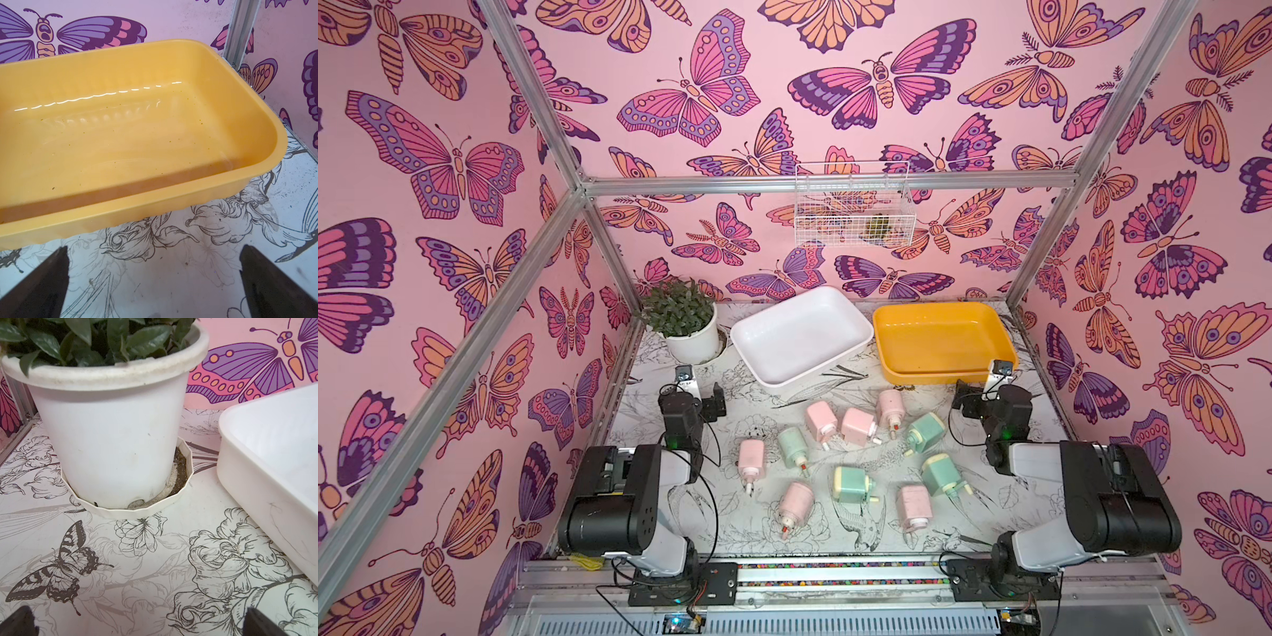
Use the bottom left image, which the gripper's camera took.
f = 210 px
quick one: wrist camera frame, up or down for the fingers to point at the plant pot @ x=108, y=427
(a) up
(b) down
(a)
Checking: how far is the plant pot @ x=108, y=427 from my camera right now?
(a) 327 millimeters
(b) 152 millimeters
(b)
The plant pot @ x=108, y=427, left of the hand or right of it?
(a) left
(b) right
(a)
